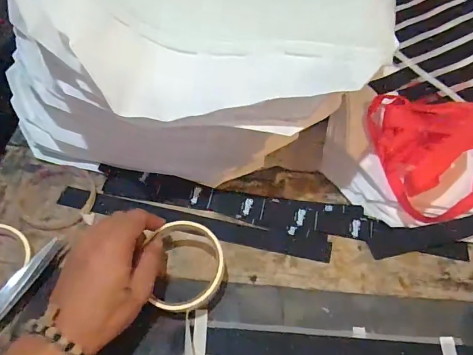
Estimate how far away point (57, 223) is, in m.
0.446
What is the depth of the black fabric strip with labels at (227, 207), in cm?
46.1
